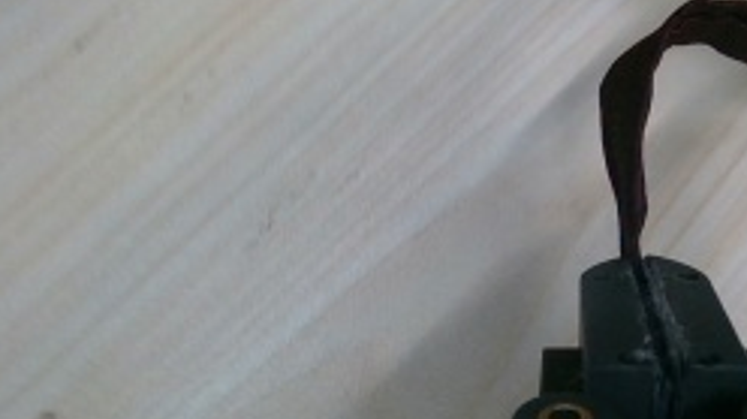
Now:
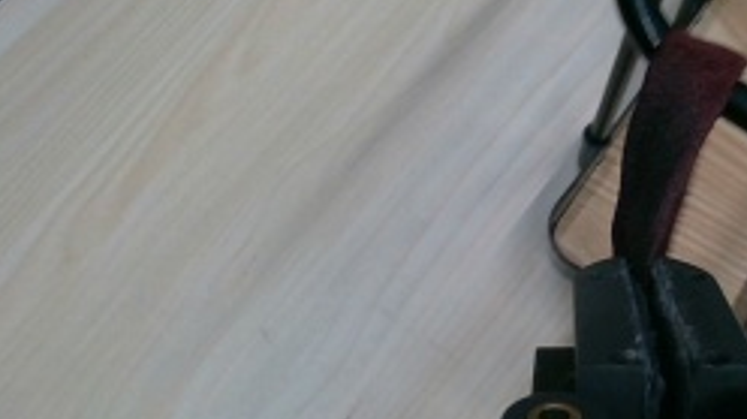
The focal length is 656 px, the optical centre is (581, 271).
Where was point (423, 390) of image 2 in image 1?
[236, 9]
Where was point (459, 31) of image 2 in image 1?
out of view
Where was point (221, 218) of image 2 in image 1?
out of view
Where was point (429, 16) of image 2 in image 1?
out of view
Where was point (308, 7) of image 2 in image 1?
out of view
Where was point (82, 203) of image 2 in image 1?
out of view
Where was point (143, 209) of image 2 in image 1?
out of view
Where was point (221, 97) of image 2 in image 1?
out of view
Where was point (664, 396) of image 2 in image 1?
on the gripper
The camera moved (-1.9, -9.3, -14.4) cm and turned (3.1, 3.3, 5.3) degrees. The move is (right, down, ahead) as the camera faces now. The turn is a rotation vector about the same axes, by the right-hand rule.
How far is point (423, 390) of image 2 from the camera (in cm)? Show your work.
Same point in image 1: (236, 9)
Lens distortion: small
Without the rotation = (236, 9) rotated by (-3.1, -3.3, -5.3) degrees = (172, 76)
Disparity in y = 76 − 390 = -314 px
Pixels from centre = 76 − 271 = -195 px
Depth = (focal length × move down − pixels from centre × move ahead) / disparity = (656 × (-9.3) − (-195) × (-14.4)) / (-314) = (-6100.8 − 2808) / (-314) = -8908.8 / (-314) = 28.4 cm
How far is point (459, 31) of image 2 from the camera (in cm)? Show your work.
Same point in image 1: out of view, so can't triangulate
Estimated depth ≈ 32.1 cm
